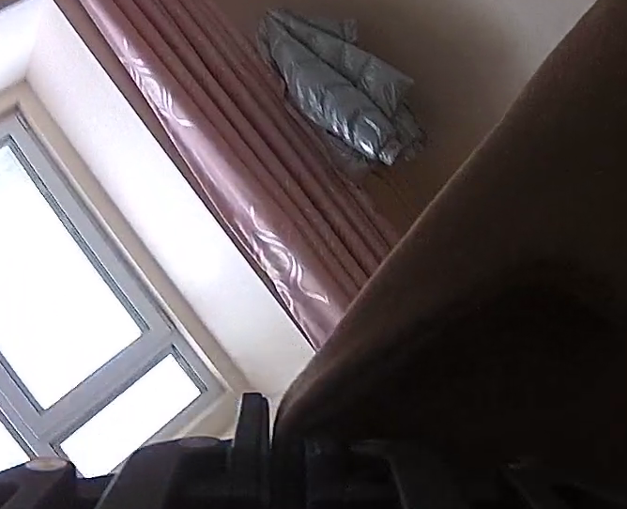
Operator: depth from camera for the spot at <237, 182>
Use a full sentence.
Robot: The depth of the spot at <237, 182> is 226 cm.
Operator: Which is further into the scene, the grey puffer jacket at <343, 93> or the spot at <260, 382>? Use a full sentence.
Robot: Of the grey puffer jacket at <343, 93> and the spot at <260, 382>, the one with the larger depth is the spot at <260, 382>.
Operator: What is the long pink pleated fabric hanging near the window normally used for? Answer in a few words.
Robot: Blocking light and giving privacy
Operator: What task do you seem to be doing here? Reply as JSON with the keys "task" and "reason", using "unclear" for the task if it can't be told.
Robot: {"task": "unclear", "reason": "a large dark brown surface blocks much of the view and no object is clearly being handled"}
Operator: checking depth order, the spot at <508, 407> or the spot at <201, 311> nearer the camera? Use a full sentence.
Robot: Comparing the spot at <508, 407> with the spot at <201, 311>, the nearer to the camera is the spot at <508, 407>.
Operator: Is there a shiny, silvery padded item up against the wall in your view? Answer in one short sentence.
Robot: Yes, a shiny silvery padded item is up against the wall.
